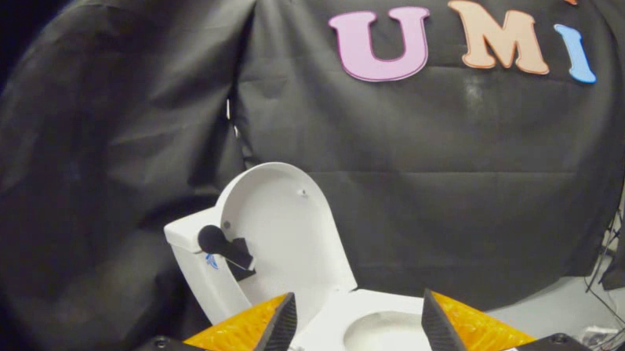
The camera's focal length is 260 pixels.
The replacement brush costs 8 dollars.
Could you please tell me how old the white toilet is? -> I'm sorry, but the toilet's age can't be told from this photo.
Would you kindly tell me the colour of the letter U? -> The letter U is a pinkish-purple colour.
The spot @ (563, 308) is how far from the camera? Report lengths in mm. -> It's roughly 522 mm from the lens.
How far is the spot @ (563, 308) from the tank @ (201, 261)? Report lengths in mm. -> That's roughly 1294 mm.
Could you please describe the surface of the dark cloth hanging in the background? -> The dark cloth has visible creases and wrinkles across its surface.
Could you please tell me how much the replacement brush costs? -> 8 dollars.
